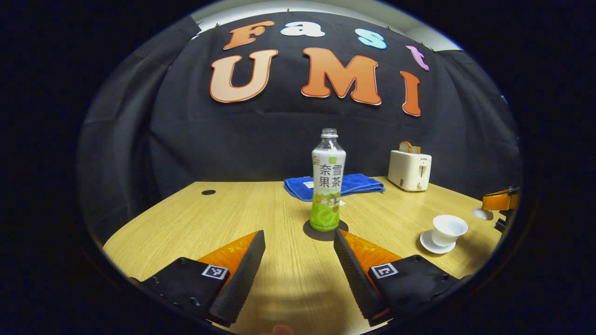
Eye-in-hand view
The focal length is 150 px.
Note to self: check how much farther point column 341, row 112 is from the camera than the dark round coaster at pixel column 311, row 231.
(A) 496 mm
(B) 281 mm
(B)
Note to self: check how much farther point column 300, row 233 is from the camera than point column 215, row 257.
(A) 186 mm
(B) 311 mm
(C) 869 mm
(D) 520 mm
(A)
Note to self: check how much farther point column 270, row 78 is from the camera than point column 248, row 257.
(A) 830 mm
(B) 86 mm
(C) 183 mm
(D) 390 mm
(D)
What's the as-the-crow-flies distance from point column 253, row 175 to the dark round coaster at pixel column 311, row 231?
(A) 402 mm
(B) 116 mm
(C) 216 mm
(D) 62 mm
(A)
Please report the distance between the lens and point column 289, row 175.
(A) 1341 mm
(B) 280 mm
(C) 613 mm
(C)
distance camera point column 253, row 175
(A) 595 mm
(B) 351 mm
(A)
